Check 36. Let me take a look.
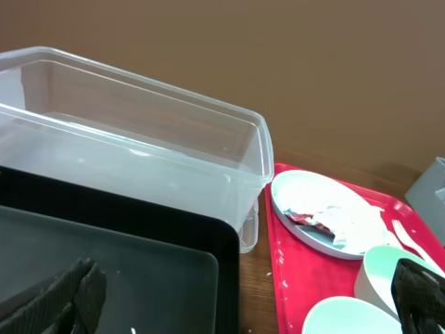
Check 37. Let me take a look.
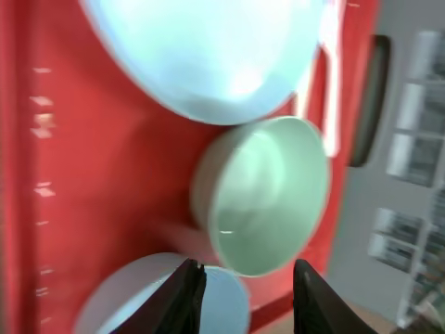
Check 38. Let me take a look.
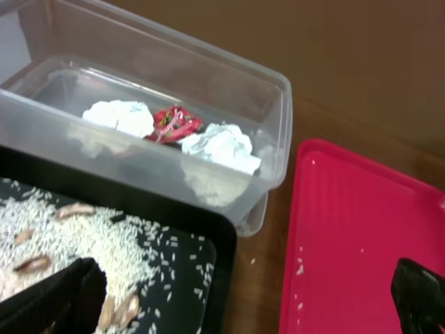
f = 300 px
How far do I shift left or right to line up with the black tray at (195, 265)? 54 millimeters to the left
